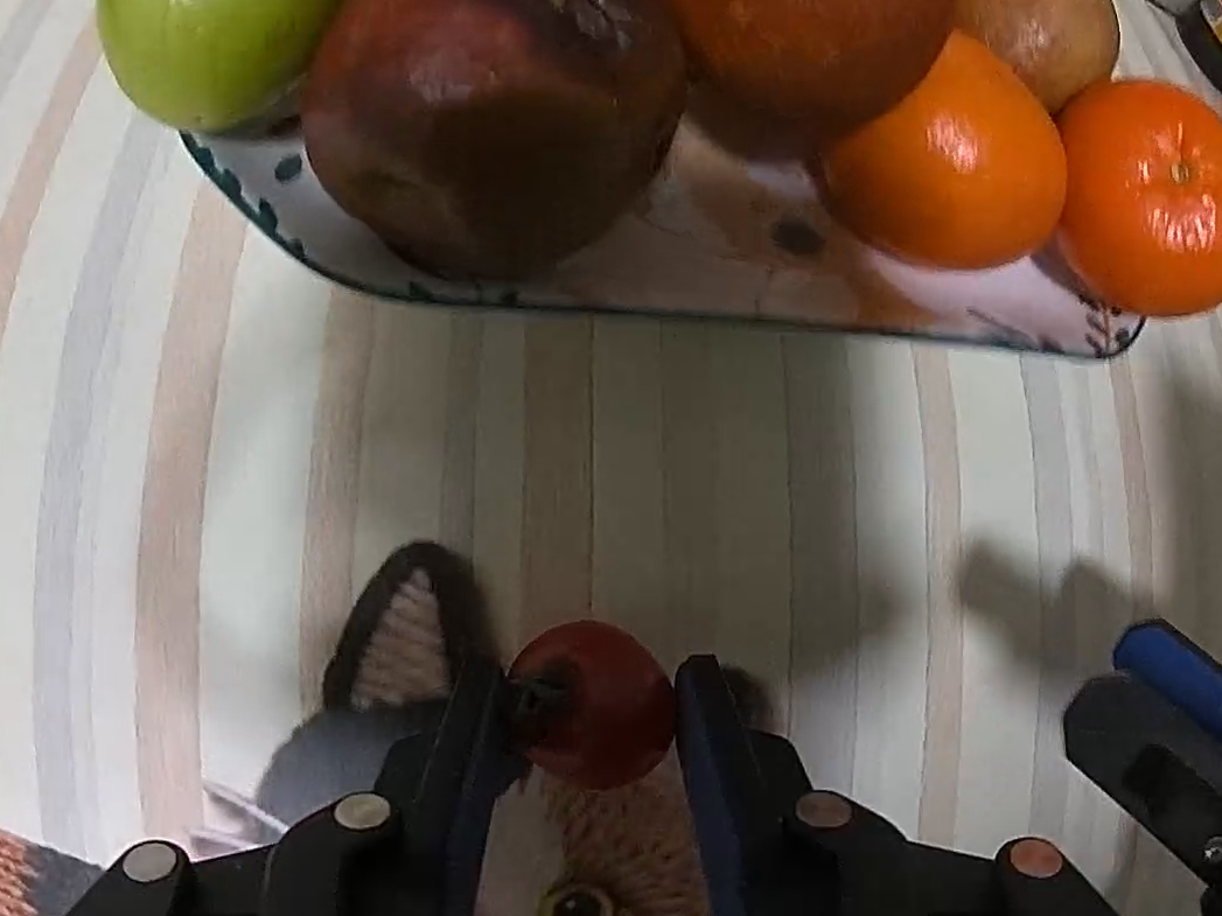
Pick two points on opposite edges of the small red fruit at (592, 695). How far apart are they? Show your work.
Real size ≈ 3.0 cm
Edges: (584, 621), (604, 789)
Size in the image = √((604 − 584)² + (789 − 621)²) = 169 px
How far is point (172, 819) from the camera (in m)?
0.122
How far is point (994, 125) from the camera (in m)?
0.117
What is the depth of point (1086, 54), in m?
0.128
